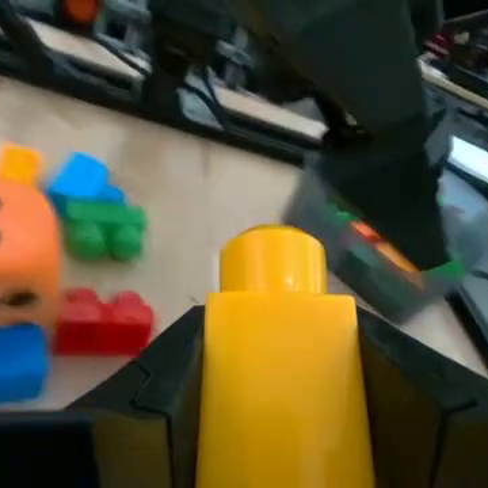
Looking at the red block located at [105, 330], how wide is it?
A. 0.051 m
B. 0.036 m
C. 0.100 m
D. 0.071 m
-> B
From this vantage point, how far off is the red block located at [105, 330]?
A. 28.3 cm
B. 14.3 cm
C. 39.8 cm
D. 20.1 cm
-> A
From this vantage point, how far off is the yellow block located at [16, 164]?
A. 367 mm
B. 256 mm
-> A
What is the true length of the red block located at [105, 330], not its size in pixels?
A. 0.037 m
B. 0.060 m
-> B
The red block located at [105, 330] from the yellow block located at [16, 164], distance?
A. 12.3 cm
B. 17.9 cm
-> B
